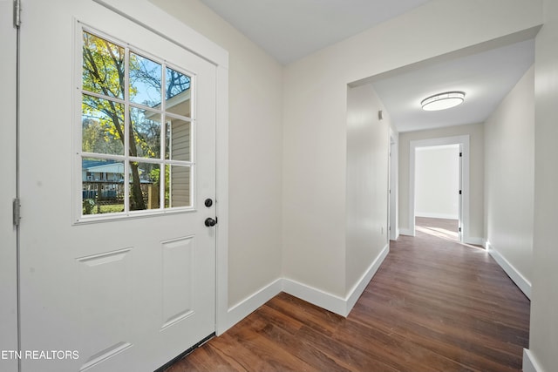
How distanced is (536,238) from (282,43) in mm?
2224

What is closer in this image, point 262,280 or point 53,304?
point 53,304

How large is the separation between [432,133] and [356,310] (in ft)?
14.0

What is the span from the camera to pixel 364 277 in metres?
2.25

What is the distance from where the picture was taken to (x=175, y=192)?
132 centimetres

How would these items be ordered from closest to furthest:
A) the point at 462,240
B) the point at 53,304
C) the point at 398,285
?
1. the point at 53,304
2. the point at 398,285
3. the point at 462,240

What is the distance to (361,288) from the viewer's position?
214 cm

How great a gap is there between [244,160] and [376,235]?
217 cm

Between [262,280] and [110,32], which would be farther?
[262,280]

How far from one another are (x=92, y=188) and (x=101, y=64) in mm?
632

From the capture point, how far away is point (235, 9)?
1.46 meters

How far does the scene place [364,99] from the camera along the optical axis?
2256 millimetres

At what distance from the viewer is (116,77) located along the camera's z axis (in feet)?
3.53

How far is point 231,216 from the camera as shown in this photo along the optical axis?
64.5 inches

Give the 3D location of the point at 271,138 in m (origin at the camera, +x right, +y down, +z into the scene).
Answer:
(-0.07, -0.48, 2.02)

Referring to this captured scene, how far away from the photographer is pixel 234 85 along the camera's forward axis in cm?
164

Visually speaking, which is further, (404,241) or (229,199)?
(404,241)

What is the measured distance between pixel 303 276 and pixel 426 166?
7.36 metres

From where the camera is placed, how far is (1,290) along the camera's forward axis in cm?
78

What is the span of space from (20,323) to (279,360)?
130 cm

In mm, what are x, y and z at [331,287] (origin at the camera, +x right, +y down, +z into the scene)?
(483, 934, 1862)

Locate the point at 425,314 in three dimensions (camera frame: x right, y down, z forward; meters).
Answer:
(1.31, 1.15, 1.82)

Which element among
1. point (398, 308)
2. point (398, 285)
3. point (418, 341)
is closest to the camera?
point (418, 341)
